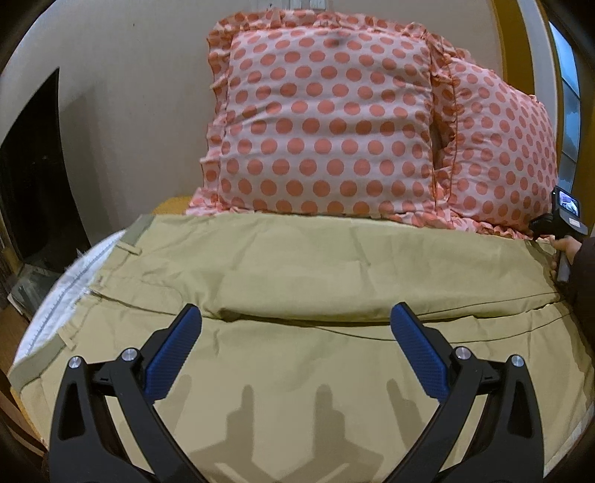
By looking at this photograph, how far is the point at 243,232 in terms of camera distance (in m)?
0.337

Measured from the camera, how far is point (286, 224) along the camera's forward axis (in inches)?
13.90

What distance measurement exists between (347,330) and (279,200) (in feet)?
0.867

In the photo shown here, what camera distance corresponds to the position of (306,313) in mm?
194

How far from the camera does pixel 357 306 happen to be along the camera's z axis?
18.8 cm

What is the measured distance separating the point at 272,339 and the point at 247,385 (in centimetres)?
4.7

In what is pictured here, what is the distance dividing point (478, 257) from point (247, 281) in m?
0.302

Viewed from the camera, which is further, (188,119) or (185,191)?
(185,191)

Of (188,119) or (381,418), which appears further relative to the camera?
(188,119)

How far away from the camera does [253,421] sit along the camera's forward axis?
0.124 m

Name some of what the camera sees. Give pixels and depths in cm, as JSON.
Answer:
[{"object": "tan pants", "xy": [298, 268], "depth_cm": 26.7}]

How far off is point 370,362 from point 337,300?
0.062m

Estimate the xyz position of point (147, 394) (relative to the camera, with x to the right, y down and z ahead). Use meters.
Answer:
(-0.048, 0.049, 0.050)

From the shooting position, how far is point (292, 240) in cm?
32.1

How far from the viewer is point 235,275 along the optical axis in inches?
9.05

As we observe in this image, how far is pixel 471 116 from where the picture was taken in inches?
12.36

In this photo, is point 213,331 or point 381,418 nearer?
point 381,418

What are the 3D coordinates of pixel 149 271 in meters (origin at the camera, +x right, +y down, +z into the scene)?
(-0.188, 0.035, 0.248)
